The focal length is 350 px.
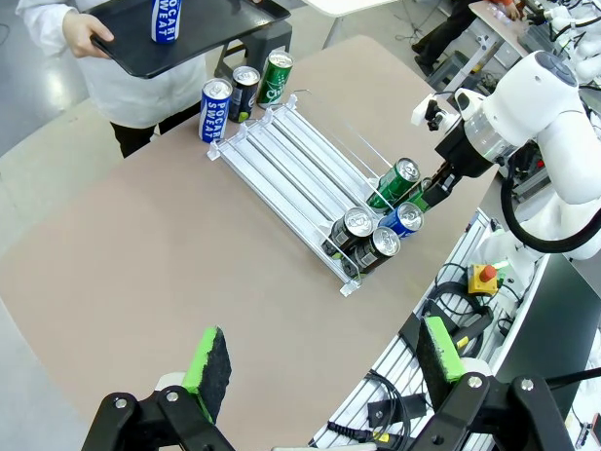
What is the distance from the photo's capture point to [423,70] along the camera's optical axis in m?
2.507

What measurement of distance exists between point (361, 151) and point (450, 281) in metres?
0.433

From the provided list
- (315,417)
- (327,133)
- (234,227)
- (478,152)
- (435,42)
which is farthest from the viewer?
(435,42)

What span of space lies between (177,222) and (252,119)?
28.3 cm

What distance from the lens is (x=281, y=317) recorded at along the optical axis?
0.582 m

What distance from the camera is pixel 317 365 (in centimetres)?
56.6

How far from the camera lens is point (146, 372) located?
1.577 feet

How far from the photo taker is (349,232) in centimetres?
54.1

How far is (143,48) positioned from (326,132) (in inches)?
16.93

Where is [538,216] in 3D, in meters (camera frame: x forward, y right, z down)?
(0.785, 0.628, -0.027)

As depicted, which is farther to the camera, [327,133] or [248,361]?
[327,133]

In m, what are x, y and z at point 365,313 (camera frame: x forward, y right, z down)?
(0.631, 0.121, 0.162)

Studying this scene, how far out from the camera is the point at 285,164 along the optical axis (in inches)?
27.51

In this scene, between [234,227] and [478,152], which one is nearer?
[478,152]

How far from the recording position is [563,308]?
917mm

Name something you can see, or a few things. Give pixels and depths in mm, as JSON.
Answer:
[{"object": "table", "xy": [149, 258], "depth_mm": 552}]

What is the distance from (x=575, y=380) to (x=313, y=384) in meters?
0.495

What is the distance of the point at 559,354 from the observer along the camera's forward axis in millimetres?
839
